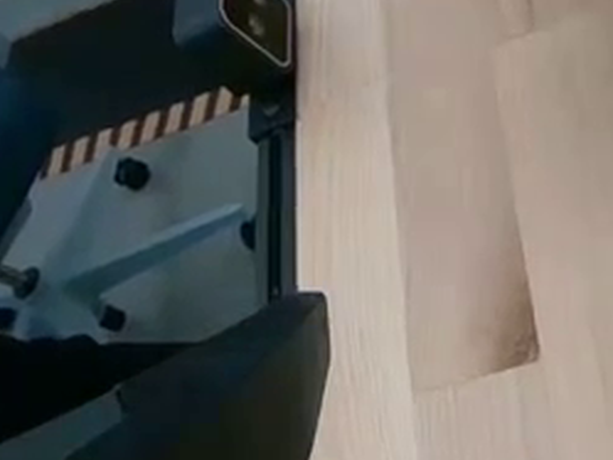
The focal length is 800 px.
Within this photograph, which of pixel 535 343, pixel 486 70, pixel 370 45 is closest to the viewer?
pixel 535 343

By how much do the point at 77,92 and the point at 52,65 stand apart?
5.51 inches

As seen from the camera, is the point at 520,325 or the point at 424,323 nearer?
the point at 520,325

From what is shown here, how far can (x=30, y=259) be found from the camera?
163.7 cm

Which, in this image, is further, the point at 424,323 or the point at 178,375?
the point at 424,323

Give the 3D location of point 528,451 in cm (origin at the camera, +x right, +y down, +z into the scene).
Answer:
(6.8, 6.8, 24.0)

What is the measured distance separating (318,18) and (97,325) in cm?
118.5

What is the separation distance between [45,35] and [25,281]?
80.1 cm

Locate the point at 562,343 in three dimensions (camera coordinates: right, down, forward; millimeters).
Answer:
(81, 37, 247)

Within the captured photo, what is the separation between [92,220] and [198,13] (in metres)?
1.33

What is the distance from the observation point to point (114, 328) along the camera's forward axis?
4.818ft

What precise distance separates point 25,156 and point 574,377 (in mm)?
991

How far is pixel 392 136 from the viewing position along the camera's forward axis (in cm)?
32.0

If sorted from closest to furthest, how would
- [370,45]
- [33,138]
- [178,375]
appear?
[178,375], [370,45], [33,138]

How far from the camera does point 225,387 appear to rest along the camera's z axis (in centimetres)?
8.1

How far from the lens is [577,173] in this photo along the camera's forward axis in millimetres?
267

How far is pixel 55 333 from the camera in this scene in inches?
56.10

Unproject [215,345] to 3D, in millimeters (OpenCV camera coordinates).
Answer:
(-9, 12, 91)

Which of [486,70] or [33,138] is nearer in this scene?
[486,70]

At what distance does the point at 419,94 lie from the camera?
32.2 cm

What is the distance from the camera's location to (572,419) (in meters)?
0.24

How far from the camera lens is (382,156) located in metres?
0.32

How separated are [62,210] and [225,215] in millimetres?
462
